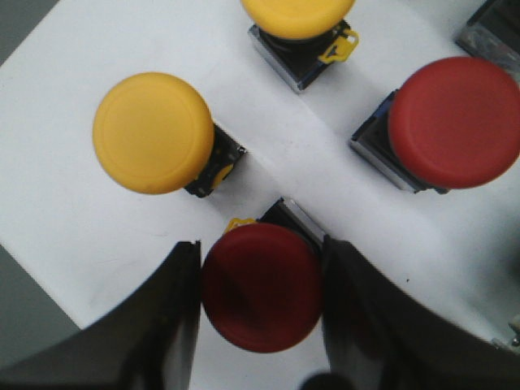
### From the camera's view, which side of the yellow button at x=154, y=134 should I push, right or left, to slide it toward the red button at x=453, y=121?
Left

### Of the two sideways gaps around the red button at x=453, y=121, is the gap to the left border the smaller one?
No

